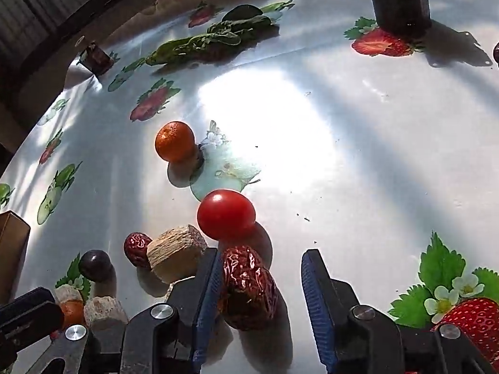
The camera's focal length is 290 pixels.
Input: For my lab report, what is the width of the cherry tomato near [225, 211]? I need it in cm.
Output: approx. 3.3 centimeters
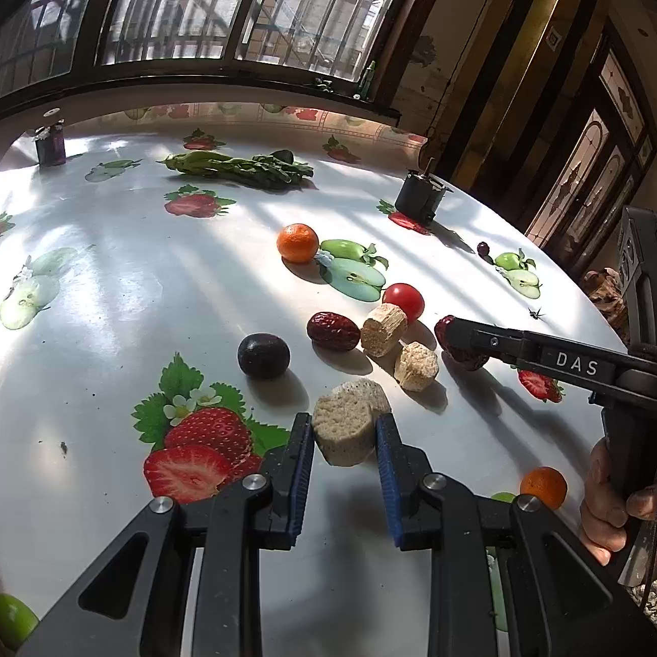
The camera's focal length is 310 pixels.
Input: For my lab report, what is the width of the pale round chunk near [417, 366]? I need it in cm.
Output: approx. 2.6 centimeters
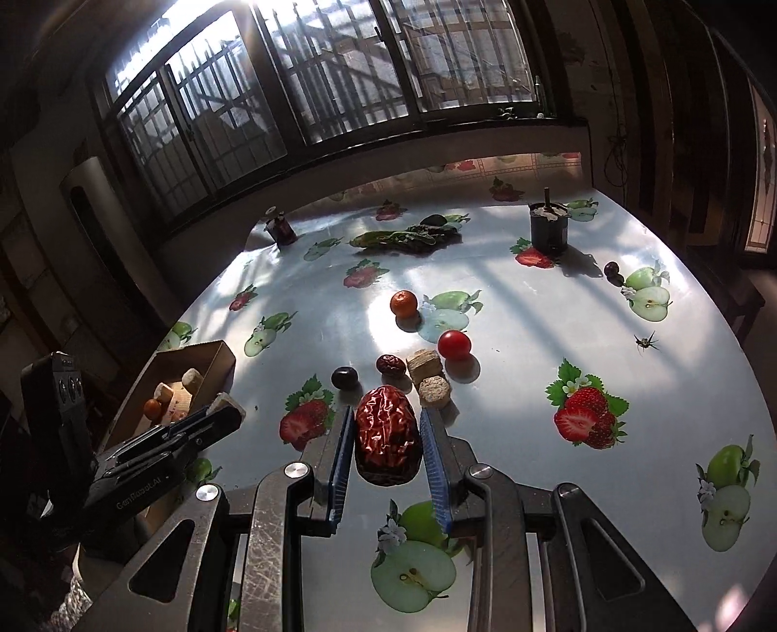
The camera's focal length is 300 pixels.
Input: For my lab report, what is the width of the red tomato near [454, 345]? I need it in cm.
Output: approx. 3.3 centimeters
